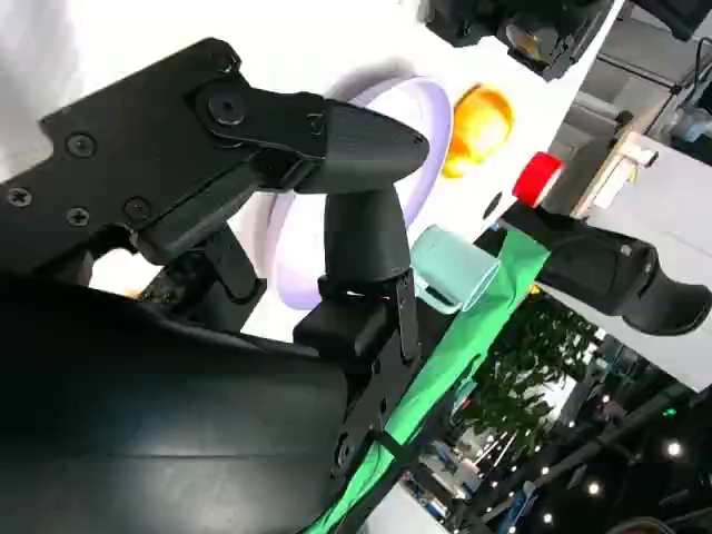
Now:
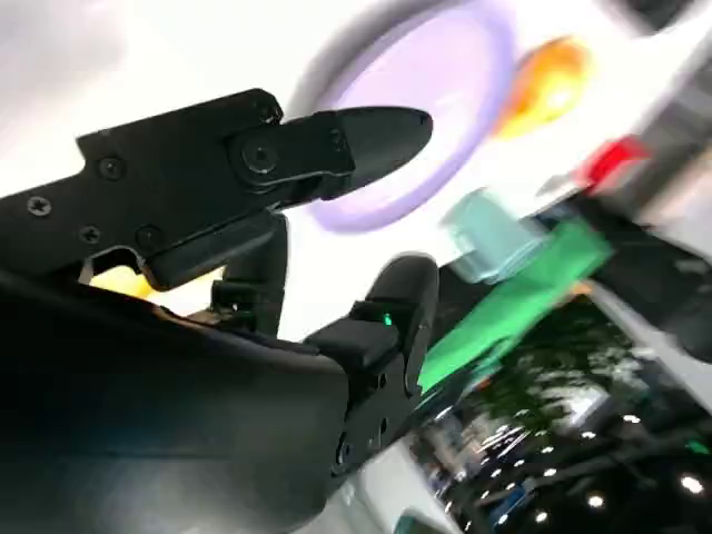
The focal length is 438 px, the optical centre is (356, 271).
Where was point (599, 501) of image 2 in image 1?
[597, 487]
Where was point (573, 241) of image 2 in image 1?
[524, 249]
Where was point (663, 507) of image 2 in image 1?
[656, 479]
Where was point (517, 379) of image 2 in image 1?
[497, 386]
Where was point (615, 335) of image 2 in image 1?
[578, 323]
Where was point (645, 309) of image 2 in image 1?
[600, 299]
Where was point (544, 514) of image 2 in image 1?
[549, 514]
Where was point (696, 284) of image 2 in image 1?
[643, 264]
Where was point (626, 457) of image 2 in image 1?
[610, 439]
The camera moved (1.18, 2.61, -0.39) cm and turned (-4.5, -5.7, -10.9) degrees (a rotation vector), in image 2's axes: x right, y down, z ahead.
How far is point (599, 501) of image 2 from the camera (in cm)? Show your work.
Same point in image 1: (597, 487)
Lens distortion: small
With the camera's turn undone = (597, 487) rotated by (4.5, 5.7, 10.9) degrees = (602, 502)
Shift in x = 602 - 599 = 3 px, too small to triangulate
Depth by eye ≈ 433.1 cm
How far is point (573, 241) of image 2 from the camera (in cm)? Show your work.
Same point in image 1: (524, 249)
Lens distortion: small
With the camera's turn undone = (524, 249) rotated by (4.5, 5.7, 10.9) degrees = (581, 251)
Shift in y = 251 - 241 = 10 px
Pixels from centre = 251 - 271 = -20 px
Depth = (focal length · move down - pixels from centre · move ahead) / shift = (438 · 2.61 - (-20) · (-0.39)) / 10 = (1143.18 - 7.8) / 10 = 1135.38 / 10 = 113.5 cm
